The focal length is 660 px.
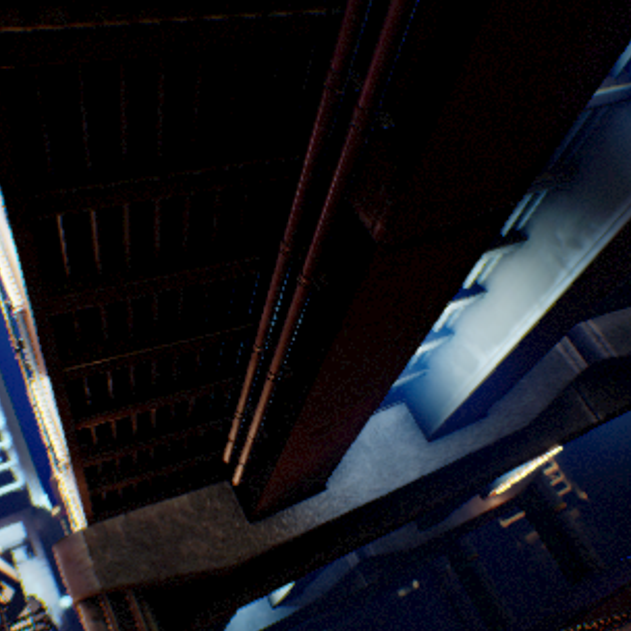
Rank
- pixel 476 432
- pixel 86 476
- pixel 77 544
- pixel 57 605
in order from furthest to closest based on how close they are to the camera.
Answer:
1. pixel 57 605
2. pixel 476 432
3. pixel 77 544
4. pixel 86 476

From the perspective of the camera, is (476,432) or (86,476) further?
(476,432)

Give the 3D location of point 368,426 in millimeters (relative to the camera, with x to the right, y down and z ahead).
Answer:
(1442, 3081, 17923)

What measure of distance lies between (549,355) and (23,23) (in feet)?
60.5

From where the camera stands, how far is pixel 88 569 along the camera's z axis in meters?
14.4

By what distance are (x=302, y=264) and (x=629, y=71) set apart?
5.71m

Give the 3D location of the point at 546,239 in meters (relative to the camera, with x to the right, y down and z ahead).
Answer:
(4.27, -1.35, 12.43)

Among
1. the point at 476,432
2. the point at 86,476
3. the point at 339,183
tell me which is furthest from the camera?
the point at 476,432

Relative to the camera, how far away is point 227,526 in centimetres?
1560

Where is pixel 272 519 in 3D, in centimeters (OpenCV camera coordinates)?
(-104, 505, 1592)

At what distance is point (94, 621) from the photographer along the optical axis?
1433cm

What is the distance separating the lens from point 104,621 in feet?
47.1

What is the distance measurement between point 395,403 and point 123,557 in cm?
810

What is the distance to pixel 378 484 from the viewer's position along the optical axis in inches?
671

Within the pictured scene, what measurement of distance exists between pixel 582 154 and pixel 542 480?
138 ft

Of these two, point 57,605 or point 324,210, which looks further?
point 57,605

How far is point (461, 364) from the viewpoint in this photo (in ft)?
51.7

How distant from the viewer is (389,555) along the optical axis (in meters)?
43.2

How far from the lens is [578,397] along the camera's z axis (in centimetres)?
2183

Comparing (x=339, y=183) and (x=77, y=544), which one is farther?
(x=77, y=544)

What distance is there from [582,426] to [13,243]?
19.0 metres

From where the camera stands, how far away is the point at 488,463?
19.7 meters

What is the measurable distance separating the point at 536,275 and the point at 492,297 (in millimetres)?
1416
